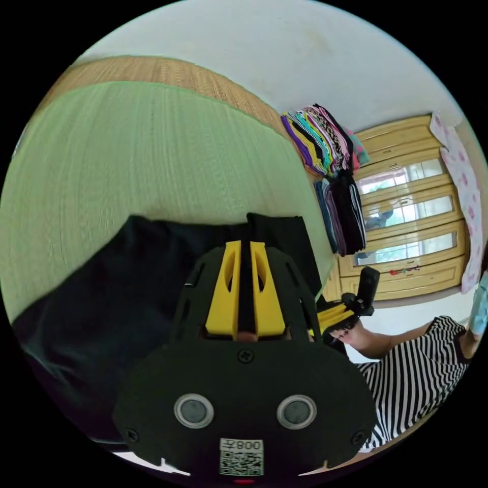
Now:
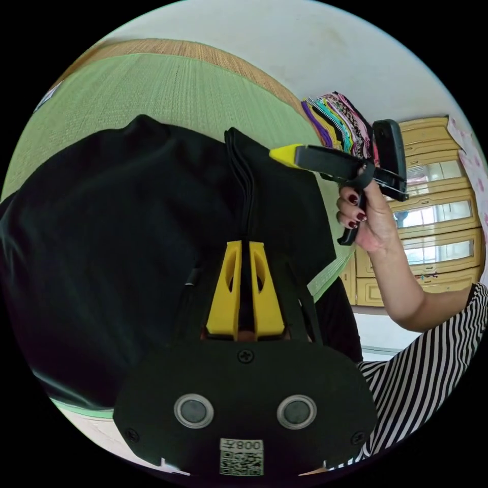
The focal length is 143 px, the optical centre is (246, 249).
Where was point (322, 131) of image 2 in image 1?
[302, 148]
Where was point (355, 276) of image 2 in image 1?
[339, 276]
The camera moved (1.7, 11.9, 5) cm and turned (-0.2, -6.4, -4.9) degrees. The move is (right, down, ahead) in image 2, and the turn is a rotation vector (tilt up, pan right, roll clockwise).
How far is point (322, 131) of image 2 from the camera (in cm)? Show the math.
Match in image 1: (302, 148)
Lens distortion: too large to triangulate
Estimated depth ~ 58.7 cm
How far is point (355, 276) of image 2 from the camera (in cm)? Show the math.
Match in image 1: (339, 276)
Lens distortion: too large to triangulate
Estimated depth ~ 141.8 cm
